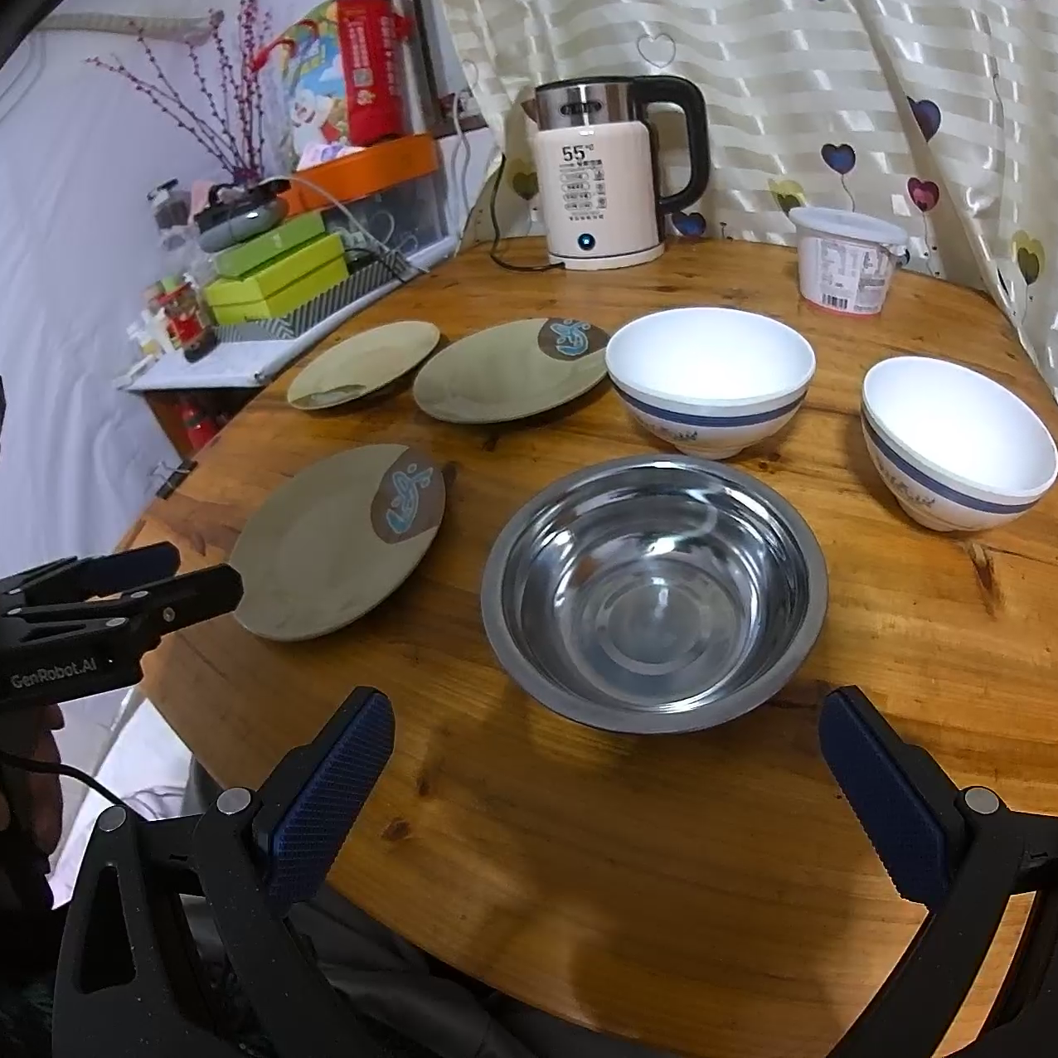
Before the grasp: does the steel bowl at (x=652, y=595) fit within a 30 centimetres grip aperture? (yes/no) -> Yes
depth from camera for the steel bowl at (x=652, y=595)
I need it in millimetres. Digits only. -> 219
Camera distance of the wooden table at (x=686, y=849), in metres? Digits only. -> 0.151
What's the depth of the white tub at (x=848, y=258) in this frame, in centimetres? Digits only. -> 36.1
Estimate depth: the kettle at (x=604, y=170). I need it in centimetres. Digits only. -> 44.3
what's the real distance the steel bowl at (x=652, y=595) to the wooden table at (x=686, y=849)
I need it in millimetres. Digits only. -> 108
